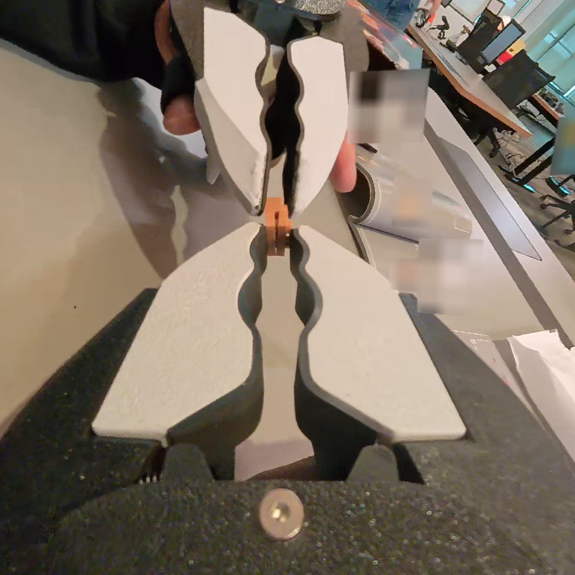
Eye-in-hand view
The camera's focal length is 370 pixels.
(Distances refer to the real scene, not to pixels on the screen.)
Euclidean distance the point at (80,250) to the point at (477,564): 18.6 cm
Euclidean distance the point at (191,215) to the point at (468,40): 421.4 cm
Euclidean distance the point at (204,293) to the point at (329,20): 15.7 cm
the point at (191,215) depth from viewpoint: 22.9 cm
further back: the point at (468,40) or the point at (80,250): the point at (468,40)
measured depth of the point at (380,23): 54.5 cm
